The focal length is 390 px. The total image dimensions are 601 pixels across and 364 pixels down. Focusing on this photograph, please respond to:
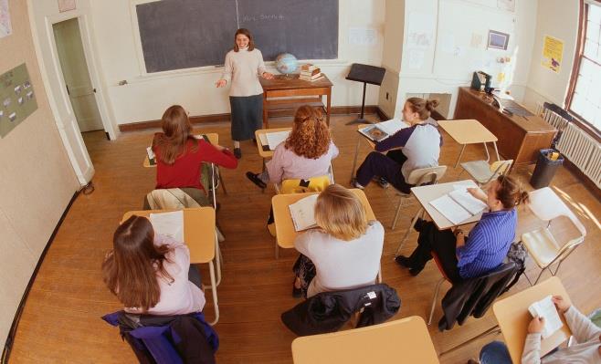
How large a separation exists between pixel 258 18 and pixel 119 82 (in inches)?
79.6

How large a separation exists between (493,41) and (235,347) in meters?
4.83

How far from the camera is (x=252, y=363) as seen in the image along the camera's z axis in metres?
2.53

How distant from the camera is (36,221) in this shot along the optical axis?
3363 millimetres

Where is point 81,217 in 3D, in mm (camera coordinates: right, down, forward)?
(-2177, 354, 3834)

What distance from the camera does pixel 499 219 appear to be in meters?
2.24

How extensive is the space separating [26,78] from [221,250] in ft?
7.43

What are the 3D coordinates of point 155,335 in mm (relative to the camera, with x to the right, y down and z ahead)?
(-674, 714, 1794)

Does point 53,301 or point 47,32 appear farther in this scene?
point 47,32

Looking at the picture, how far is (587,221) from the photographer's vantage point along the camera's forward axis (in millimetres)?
3822

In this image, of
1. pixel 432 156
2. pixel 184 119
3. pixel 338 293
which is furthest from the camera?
pixel 432 156

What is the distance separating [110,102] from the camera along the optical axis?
204 inches

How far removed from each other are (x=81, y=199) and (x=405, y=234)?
131 inches

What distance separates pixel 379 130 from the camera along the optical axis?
3566mm

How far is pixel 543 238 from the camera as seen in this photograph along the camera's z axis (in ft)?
9.53

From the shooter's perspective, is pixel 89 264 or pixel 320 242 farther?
pixel 89 264

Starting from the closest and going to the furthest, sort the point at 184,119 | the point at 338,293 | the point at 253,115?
the point at 338,293, the point at 184,119, the point at 253,115

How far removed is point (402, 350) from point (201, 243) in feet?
4.06

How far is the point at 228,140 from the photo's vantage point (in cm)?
519

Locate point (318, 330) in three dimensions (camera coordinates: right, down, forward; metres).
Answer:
(0.10, 0.84, 2.16)

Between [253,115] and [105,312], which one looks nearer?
[105,312]

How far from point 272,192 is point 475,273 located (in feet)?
7.36

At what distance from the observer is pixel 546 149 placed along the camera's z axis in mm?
4430
